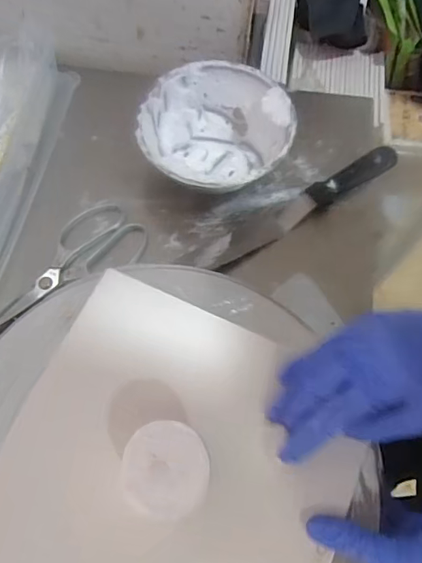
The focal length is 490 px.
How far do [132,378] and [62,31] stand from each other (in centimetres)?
49.3

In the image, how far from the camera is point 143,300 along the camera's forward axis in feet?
1.16

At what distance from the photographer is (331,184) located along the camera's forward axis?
55.8 centimetres

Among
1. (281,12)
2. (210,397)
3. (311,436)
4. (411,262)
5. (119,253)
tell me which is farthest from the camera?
(411,262)

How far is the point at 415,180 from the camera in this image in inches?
32.95

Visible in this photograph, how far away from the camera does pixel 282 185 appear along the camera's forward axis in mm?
583

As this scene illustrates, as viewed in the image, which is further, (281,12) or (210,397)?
(281,12)

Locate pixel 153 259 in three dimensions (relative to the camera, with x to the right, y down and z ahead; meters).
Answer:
(-0.063, -0.024, 0.525)

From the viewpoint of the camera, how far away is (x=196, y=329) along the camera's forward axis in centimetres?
34.9

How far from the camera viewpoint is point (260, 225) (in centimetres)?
55.5

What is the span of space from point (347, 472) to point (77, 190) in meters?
0.41

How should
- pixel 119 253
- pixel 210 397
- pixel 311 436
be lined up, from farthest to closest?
1. pixel 119 253
2. pixel 210 397
3. pixel 311 436

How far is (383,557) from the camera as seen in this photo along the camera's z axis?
0.938 feet

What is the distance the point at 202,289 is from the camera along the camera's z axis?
0.37 meters

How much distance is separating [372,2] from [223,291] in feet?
2.12

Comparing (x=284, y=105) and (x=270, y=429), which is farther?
(x=284, y=105)

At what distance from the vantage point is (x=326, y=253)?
55.6 centimetres

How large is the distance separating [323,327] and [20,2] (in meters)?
0.52

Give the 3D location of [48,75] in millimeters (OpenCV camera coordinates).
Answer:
(-201, -255, 593)

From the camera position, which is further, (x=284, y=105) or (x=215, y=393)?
(x=284, y=105)

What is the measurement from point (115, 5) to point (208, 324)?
1.423ft

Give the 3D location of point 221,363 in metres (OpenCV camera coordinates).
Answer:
(0.007, 0.057, 0.339)

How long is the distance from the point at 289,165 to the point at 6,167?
0.33 metres
